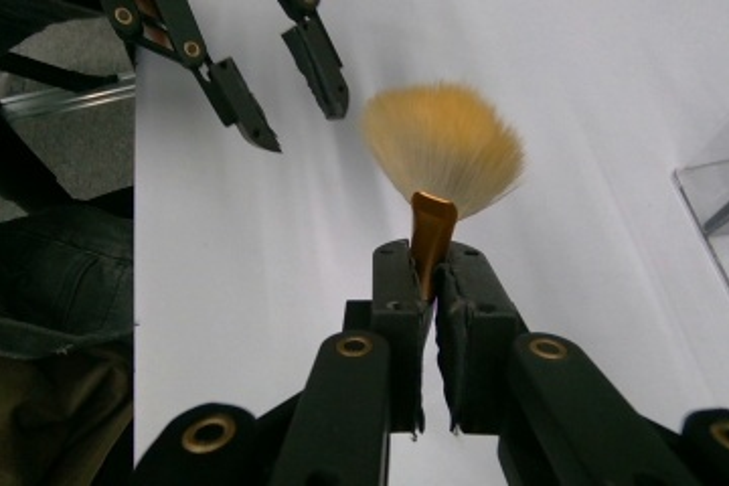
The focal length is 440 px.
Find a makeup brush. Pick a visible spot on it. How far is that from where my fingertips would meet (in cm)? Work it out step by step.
Where the fingertips would meet: at (414, 276), depth ≈ 11.2 cm
Makeup brush: at (442, 142), depth ≈ 9.7 cm
Ahead = object depth − fingertip depth = 9.7 − 11.2 = -1.5 cm
Right of the fingertips ≈ 0.5 cm
Down from the fingertips ≈ -3.1 cm
Straight-line distance = √(ahead² + right² + down²) = √((-1.5)² + 0.5² + (-3.1)²) = 3.5 cm
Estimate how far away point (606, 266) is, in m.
0.233
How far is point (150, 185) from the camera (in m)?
0.281
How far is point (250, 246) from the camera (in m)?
0.259
